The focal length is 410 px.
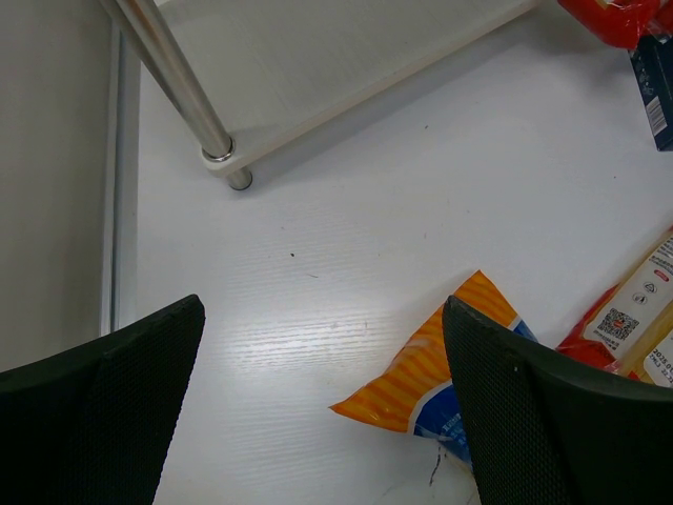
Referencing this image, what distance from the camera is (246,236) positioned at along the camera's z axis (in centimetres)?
41.5

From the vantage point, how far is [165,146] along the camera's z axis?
17.66 inches

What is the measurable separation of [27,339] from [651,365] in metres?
0.530

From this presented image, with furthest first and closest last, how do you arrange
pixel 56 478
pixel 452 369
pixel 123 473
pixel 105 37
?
pixel 105 37, pixel 452 369, pixel 123 473, pixel 56 478

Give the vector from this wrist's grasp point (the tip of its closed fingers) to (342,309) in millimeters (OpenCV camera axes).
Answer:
(11, 34, 240)

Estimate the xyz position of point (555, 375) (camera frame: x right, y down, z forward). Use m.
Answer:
(0.041, 0.022, 0.077)

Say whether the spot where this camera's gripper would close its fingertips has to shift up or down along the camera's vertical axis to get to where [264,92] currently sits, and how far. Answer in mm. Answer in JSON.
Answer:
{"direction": "up", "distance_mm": 168}

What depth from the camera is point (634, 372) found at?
0.325m

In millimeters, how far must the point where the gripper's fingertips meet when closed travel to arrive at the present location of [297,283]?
252

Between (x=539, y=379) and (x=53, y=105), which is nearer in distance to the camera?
(x=539, y=379)

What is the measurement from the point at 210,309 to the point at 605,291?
1.219ft

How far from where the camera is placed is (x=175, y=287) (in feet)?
1.327

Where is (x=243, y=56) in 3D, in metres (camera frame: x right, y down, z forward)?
(-0.089, -0.191, 0.393)

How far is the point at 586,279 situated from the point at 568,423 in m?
0.377

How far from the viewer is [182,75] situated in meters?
0.275

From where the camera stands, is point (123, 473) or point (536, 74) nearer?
point (123, 473)

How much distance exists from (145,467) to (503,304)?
32.0 centimetres

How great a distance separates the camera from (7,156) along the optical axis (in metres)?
0.367

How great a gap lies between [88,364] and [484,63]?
489 millimetres

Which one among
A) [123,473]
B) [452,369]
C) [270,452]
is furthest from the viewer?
[270,452]

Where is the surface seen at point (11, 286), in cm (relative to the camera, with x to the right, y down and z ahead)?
(-28.3, 2.6, 35.5)

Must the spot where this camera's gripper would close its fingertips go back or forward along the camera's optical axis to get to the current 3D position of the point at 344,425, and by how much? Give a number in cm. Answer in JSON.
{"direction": "forward", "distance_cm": 21.2}

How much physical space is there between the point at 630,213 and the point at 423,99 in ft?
0.777

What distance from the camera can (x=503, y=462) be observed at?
0.300ft

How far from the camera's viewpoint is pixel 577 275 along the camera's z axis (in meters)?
0.387

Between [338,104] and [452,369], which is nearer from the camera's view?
[452,369]

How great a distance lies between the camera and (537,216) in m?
0.405
